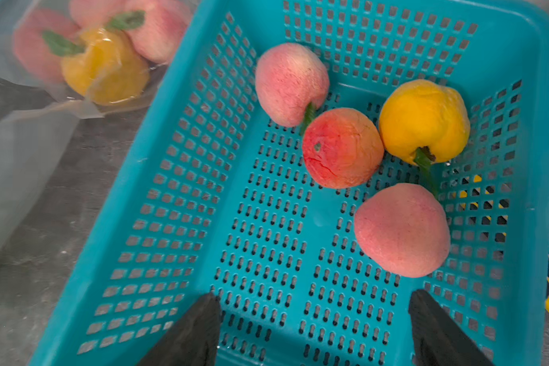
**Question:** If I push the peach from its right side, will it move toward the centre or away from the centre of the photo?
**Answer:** Toward the centre.

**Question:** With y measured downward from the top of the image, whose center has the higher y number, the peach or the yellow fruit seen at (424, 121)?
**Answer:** The peach.

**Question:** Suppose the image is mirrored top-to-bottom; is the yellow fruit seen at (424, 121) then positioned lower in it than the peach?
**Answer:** Yes.

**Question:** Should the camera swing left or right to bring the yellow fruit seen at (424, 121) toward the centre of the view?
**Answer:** Right.

